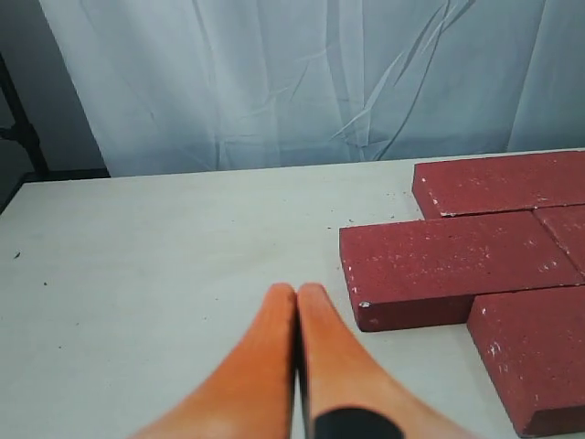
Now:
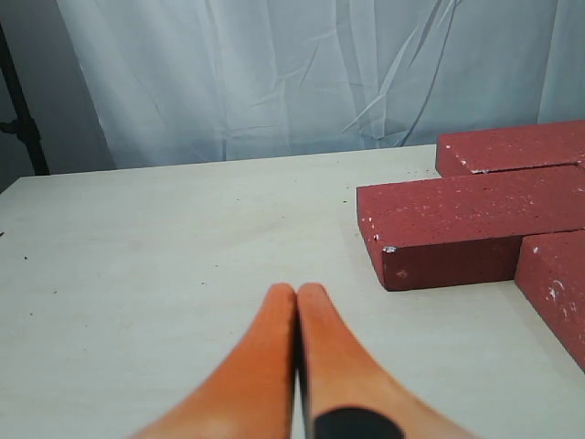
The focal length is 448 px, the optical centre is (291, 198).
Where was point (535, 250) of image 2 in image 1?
[483, 311]
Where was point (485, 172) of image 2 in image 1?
[453, 215]
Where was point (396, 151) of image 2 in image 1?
[377, 166]
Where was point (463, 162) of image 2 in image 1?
[435, 201]
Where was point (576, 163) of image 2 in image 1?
[532, 209]
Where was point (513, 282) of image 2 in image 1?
[465, 325]
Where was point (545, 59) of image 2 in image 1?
[522, 81]
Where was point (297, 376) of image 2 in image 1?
on the gripper
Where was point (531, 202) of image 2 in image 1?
[487, 256]
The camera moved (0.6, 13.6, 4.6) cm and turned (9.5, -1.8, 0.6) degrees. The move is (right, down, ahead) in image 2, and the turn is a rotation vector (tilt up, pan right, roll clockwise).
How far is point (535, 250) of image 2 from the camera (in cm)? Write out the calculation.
Match in image 1: (483, 311)
Lens distortion: small
Corrected for the turn = (483, 311) rotated by (-9.5, 1.8, -0.6) degrees = (514, 394)
Disparity in y = 394 - 250 = 144 px
Pixels from centre = 394 - 198 = 196 px
Depth = (focal length × move down - pixels from centre × move ahead) / disparity = (448 × 13.6 - 196 × 4.6) / 144 = (6092.8 - 901.6) / 144 = 5191.2 / 144 = 36.0 cm
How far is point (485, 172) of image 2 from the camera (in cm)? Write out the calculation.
Match in image 1: (453, 215)
Lens distortion: small
Corrected for the turn = (453, 215) rotated by (-9.5, 1.8, -0.6) degrees = (473, 289)
Disparity in y = 289 - 172 = 117 px
Pixels from centre = 289 - 198 = 91 px
Depth = (focal length × move down - pixels from centre × move ahead) / disparity = (448 × 13.6 - 91 × 4.6) / 117 = (6092.8 - 418.6) / 117 = 5674.2 / 117 = 48.5 cm
